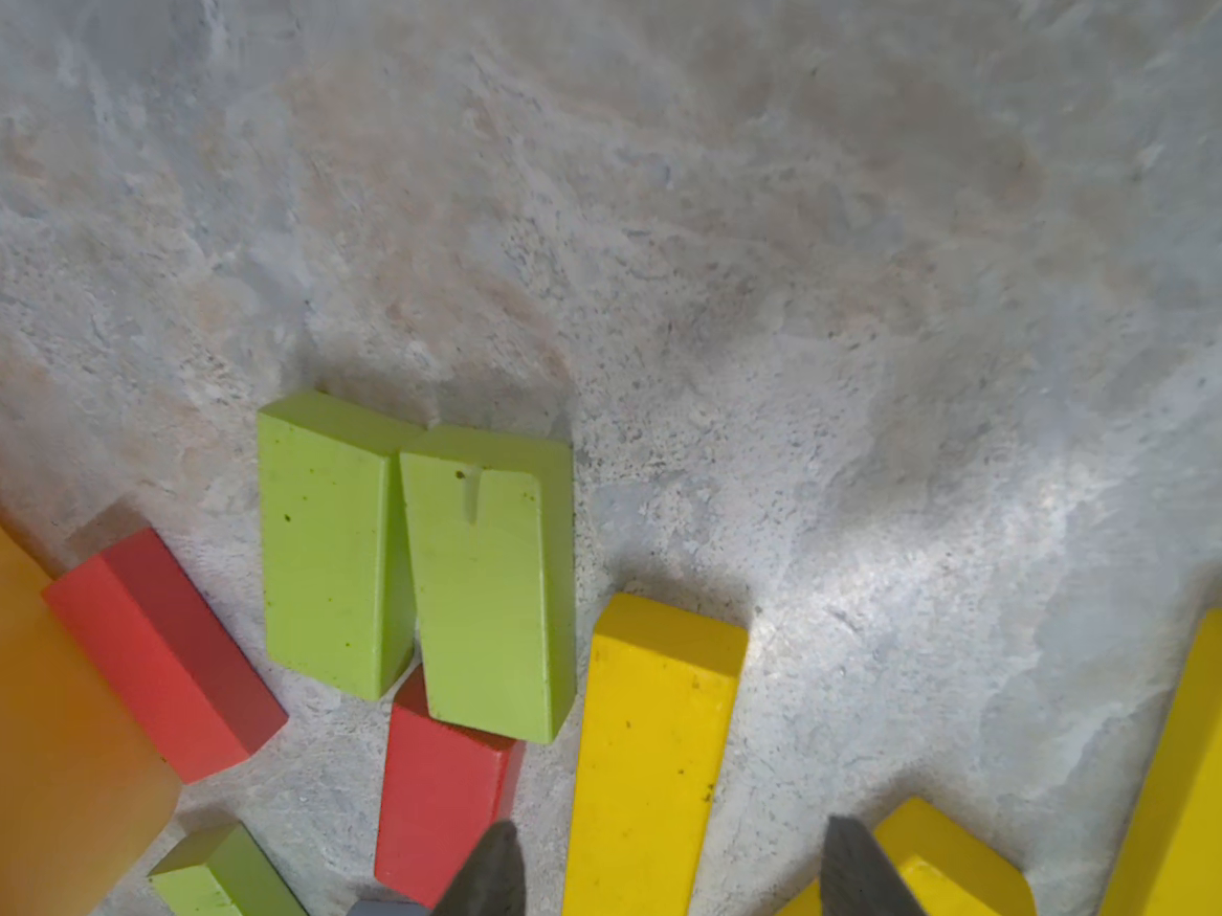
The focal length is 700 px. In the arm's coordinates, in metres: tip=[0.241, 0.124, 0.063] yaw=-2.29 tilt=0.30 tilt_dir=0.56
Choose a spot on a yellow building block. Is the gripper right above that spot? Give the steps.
Yellow building block: pixel (665, 655)
Spot straight below the gripper: (759, 602)
Offset right in the picture: about -0.016 m
Offset up in the picture: about -0.005 m
Picture right, in the arm's axes = (cos(yaw), sin(yaw)) = (cos(-2.29), sin(-2.29)) = (-0.659, -0.752)
Picture up, in the arm's axes = (-sin(yaw), cos(yaw)) = (0.752, -0.659)
Move = offset right * picture right + offset up * picture up = -0.016 * (-0.659, -0.752) + (-0.005) * (0.752, -0.659) = (0.007, 0.015) m
Goal = tip + move = (0.241, 0.124) + (0.007, 0.015) = (0.248, 0.139) m
Distance to move = sqrt(0.007^2 + 0.015^2) = 0.017 m
Lined up (within 0.02 m)? 0.017 < 0.02, so yes
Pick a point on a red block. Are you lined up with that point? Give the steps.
Red block: pixel (128, 603)
Spot straight below the gripper: (759, 602)
Offset right in the picture: about -0.151 m
Offset up in the picture: about -0.017 m
Picture right, in the arm's axes = (cos(yaw), sin(yaw)) = (cos(-2.29), sin(-2.29)) = (-0.659, -0.752)
Picture up, in the arm's axes = (-sin(yaw), cos(yaw)) = (0.752, -0.659)
Move = offset right * picture right + offset up * picture up = -0.151 * (-0.659, -0.752) + (-0.017) * (0.752, -0.659) = (0.087, 0.125) m
Goal = tip + move = (0.241, 0.124) + (0.087, 0.125) = (0.328, 0.249) m
Distance to move = sqrt(0.087^2 + 0.125^2) = 0.152 m
Lined up (within 0.02 m)? 0.152 >= 0.02, so no
